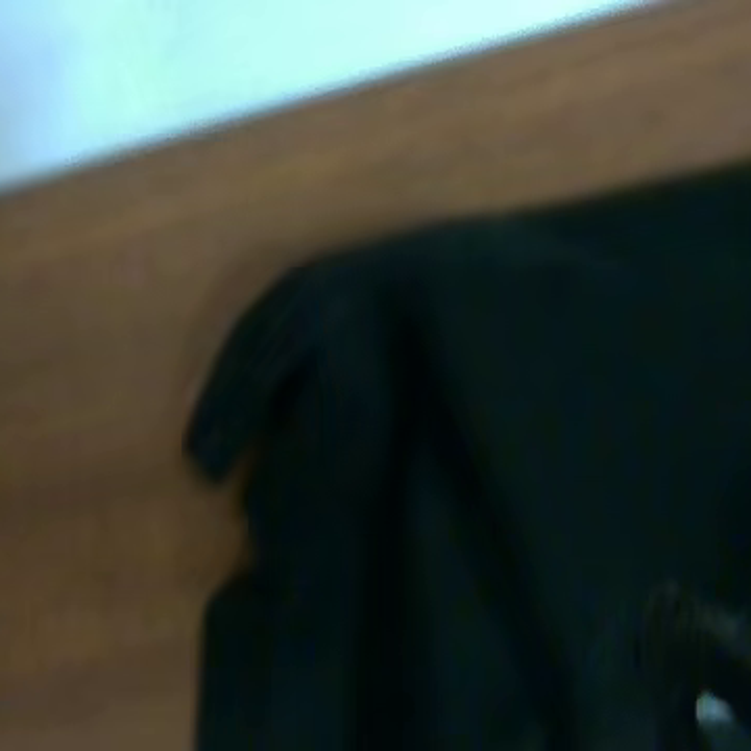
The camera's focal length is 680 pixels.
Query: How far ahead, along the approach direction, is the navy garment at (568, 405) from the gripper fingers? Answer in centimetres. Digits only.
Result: 8.6
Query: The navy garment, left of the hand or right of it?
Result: right
